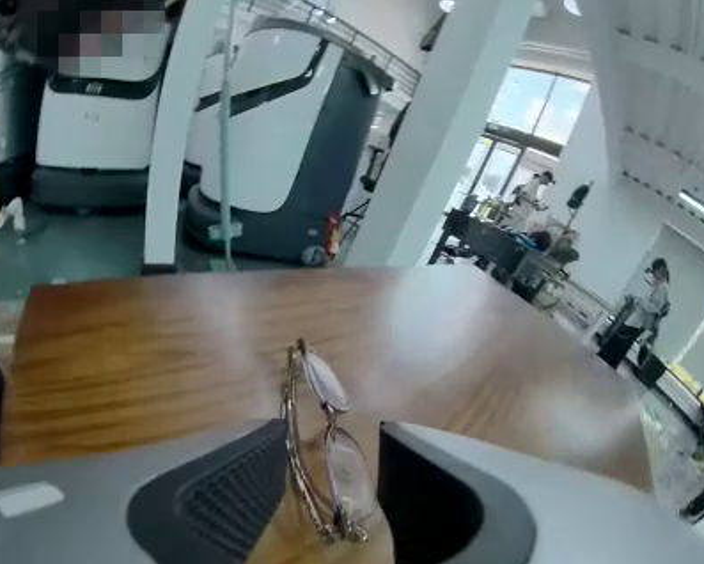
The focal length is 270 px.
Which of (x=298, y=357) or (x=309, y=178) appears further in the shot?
(x=309, y=178)

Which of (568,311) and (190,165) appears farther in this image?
(568,311)

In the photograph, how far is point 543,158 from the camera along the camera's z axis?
474.1cm

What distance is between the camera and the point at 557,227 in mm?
4471

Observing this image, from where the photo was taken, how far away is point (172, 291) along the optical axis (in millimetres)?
234

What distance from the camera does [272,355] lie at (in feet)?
0.732

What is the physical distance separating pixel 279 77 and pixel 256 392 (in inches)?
45.65

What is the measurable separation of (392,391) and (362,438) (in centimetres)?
6.6

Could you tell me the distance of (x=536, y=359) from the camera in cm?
43.1

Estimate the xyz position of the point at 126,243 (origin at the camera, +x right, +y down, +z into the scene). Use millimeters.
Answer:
(-1006, -180, 964)

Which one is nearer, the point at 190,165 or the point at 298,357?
the point at 298,357

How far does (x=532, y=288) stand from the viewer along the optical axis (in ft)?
6.793

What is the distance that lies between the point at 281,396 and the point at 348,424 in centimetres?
5.7

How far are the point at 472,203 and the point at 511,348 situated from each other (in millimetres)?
1187

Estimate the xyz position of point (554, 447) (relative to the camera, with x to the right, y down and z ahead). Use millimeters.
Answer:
(244, 193, 246)

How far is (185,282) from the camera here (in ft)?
0.826

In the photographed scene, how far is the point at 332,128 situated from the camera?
1.085 meters

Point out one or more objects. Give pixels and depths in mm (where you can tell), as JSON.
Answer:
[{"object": "glossy wood-grain table", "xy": [133, 346], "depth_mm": 167}, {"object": "glasses", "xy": [325, 453]}]
